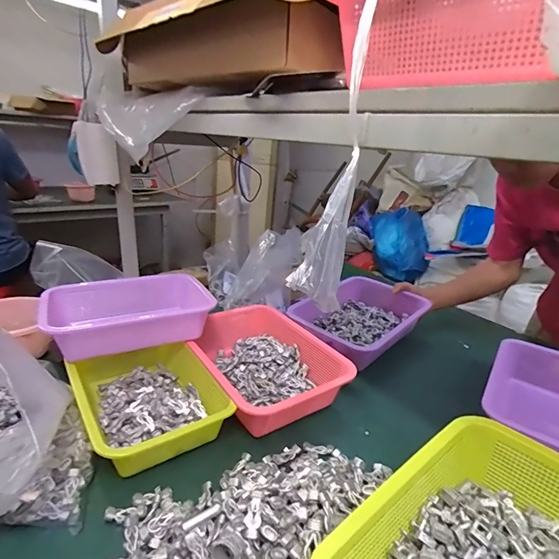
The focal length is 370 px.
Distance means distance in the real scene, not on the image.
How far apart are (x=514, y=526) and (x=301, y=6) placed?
1.920 feet

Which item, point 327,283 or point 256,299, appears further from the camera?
point 256,299

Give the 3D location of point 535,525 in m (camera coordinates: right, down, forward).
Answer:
(0.231, 0.222, 0.331)

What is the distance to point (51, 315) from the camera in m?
0.664

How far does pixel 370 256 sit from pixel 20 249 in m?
1.471

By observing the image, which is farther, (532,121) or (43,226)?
(43,226)

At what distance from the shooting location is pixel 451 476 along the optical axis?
37.7 centimetres

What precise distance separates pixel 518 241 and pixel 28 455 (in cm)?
101.9

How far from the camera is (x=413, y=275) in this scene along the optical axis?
169.8 cm

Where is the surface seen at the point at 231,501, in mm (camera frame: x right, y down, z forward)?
(-53, 242, 401)

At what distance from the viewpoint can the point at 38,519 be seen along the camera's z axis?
405 mm

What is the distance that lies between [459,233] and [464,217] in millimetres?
98

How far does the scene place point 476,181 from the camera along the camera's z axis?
1747 mm

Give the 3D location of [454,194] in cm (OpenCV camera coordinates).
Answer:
(84.7, -41.2, 178.0)

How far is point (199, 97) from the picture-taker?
54.8cm

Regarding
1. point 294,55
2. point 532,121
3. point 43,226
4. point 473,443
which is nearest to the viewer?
point 532,121

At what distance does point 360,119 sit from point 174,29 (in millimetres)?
339

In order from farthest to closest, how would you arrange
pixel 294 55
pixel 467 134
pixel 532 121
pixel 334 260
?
pixel 294 55
pixel 334 260
pixel 467 134
pixel 532 121

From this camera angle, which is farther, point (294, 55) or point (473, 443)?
point (294, 55)

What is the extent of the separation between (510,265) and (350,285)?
396mm

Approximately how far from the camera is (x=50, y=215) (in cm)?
160.7

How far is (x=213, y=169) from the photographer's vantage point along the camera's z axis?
2354 mm

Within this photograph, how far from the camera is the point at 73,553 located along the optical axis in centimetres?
38.7
